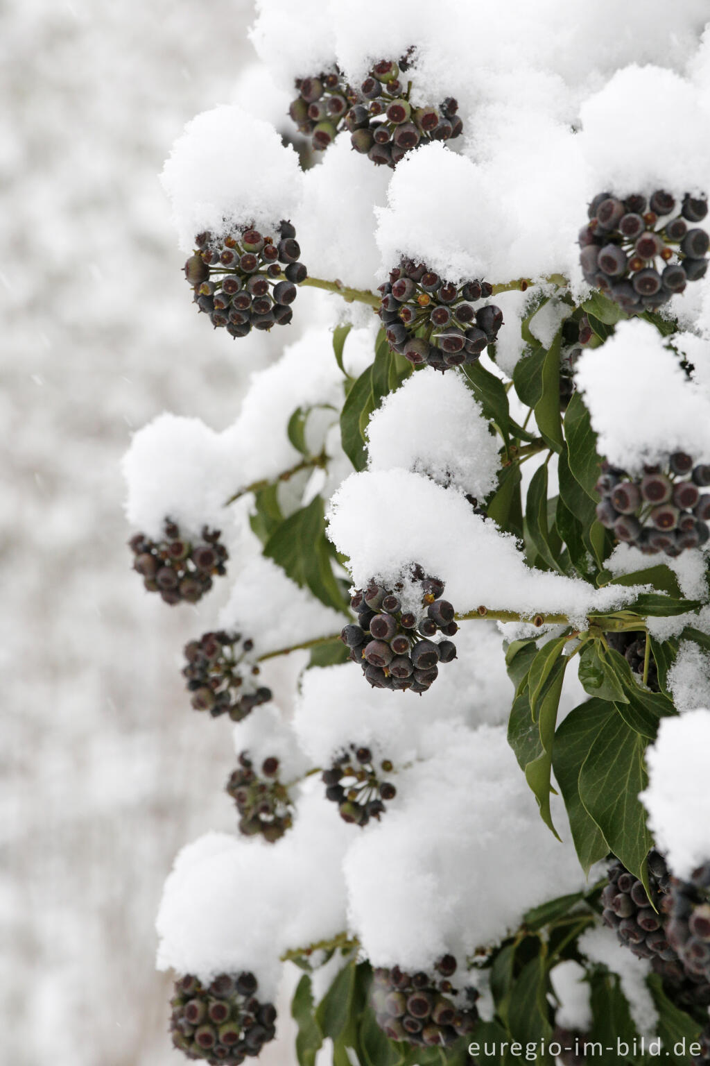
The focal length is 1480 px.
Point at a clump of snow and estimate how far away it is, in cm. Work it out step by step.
Position in the image: (449, 548)
Edge pixels: (332, 501), (616, 608)
Span in the image = √((616 − 332)² + (608 − 501)²) = 303 px
Real span ≈ 8.8 cm
Depth = focal length × real span ÷ span in the image = 1480 × 8.8 ÷ 303 = 43.0 cm
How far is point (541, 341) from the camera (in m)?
0.469
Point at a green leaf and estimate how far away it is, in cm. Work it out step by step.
Position in the image: (570, 770)
Edge pixels: (580, 706), (584, 872)
Span in the image = √((584 − 580)² + (872 − 706)²) = 166 px
Real span ≈ 5.2 cm
Depth = focal length × real span ÷ span in the image = 1480 × 5.2 ÷ 166 = 46.4 cm
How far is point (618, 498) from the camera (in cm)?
36.1
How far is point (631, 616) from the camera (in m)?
0.435
